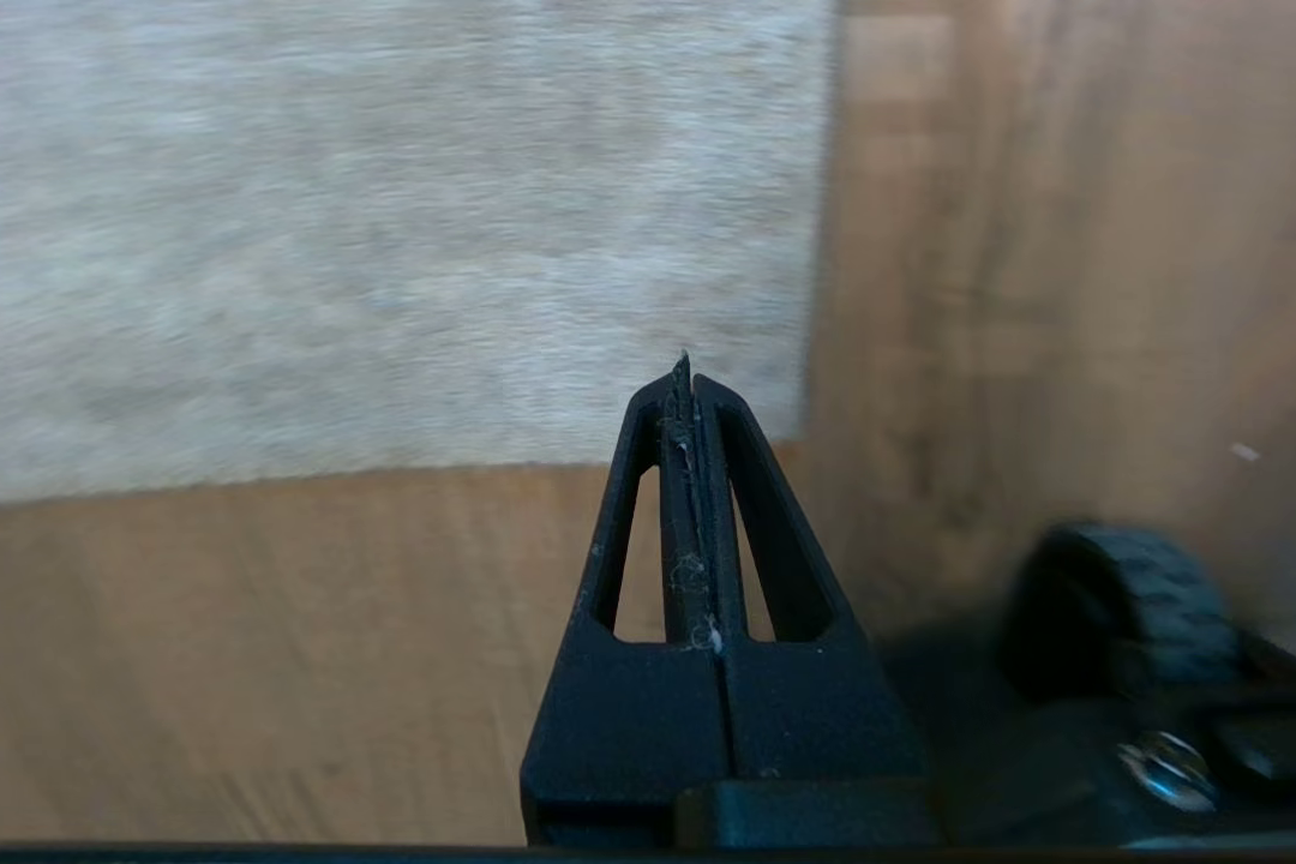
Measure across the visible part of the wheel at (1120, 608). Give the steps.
Real size ≈ 15.1 cm
Edge pixels: (1007, 615), (1222, 603)
Size in pixels = sqrt((1222 - 1007)^2 + (615 - 603)^2) = 215 px
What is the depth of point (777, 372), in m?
0.470
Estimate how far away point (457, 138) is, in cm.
40.0
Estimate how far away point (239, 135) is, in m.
0.394
